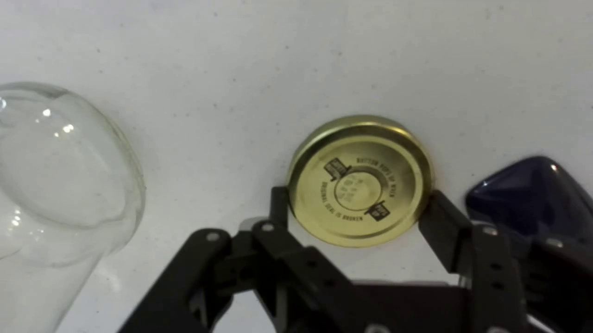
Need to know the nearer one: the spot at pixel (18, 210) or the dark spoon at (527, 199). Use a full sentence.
Depth-wise, of the spot at pixel (18, 210) and the dark spoon at (527, 199), the nearer is the dark spoon at (527, 199).
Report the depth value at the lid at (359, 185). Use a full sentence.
The range from the camera to the lid at (359, 185) is 153 mm.
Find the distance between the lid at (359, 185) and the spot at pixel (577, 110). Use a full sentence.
The segment joining the lid at (359, 185) and the spot at pixel (577, 110) has a length of 94 mm.
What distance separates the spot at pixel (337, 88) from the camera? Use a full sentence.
From the look of it, the spot at pixel (337, 88) is 140 mm from the camera.
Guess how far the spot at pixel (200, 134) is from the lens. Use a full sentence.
Looking through the camera, the spot at pixel (200, 134) is about 153 mm away.
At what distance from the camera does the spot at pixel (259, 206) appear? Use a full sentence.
The picture puts the spot at pixel (259, 206) at a depth of 172 mm.
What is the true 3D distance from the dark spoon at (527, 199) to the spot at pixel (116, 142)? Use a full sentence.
Going straight from the dark spoon at (527, 199) to the spot at pixel (116, 142) covers 185 mm.
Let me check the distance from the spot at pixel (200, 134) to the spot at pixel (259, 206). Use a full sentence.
The spot at pixel (200, 134) and the spot at pixel (259, 206) sit about 46 mm from each other.
